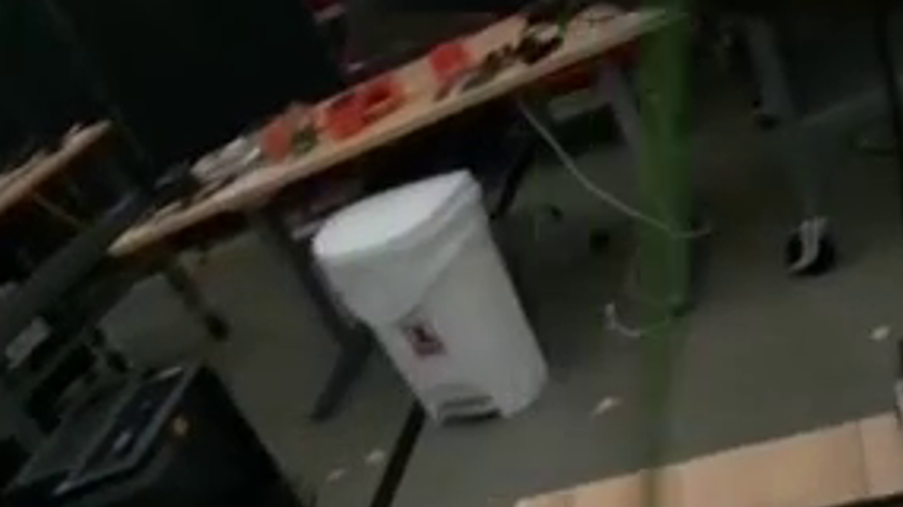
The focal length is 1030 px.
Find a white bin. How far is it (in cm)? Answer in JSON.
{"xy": [407, 251], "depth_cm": 248.6}
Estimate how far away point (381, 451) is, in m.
2.896
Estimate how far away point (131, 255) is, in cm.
304.6
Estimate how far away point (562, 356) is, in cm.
286.7
